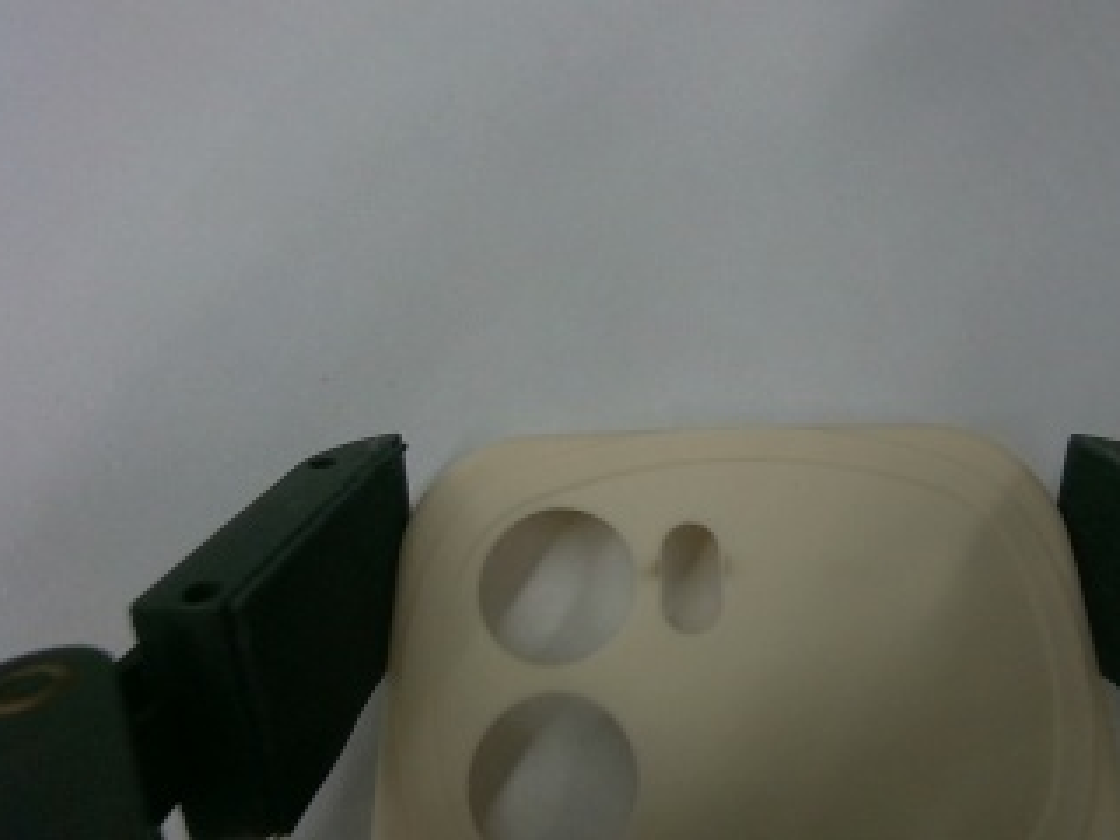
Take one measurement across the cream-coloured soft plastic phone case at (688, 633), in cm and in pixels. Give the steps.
Actual span ≈ 7.6 cm
Edge pixels: (397, 633), (1086, 633)
Span in the image = 1086 - 397 = 689 px
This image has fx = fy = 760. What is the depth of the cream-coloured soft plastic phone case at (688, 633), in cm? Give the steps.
Distance = focal length × actual span / span in the image = 760 × 7.6 / 689 = 8.4 cm
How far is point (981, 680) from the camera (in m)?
0.080
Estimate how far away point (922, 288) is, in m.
0.121
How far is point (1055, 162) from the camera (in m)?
0.130
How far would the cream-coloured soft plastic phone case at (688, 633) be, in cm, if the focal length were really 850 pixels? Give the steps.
Distance = focal length × actual span / span in the image = 850 × 7.6 / 689 = 9.4 cm
